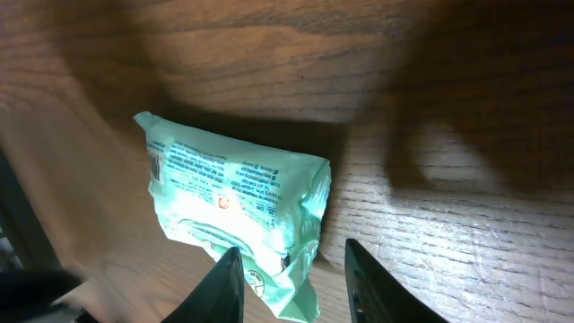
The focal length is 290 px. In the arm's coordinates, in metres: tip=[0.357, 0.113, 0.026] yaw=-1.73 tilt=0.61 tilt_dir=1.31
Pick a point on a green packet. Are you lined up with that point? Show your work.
Green packet: at (239, 191)
Where the gripper would land if it went straight down: (326, 224)
Error right in the picture ≈ -0.031 m
Error up in the picture ≈ 0.012 m
Picture right, in the arm's axes = (cos(yaw), sin(yaw)) = (cos(-1.73), sin(-1.73)) = (-0.159, -0.987)
Picture up, in the arm's axes = (-sin(yaw), cos(yaw)) = (0.987, -0.159)
Move = error right * picture right + error up * picture up = -0.031 * (-0.159, -0.987) + 0.012 * (0.987, -0.159) = (0.017, 0.029) m
Goal = tip + move = (0.357, 0.113) + (0.017, 0.029) = (0.374, 0.142) m
Distance to move = sqrt(0.017^2 + 0.029^2) = 0.034 m
Lined up (within 0.02 m)? 0.034 >= 0.02, so no
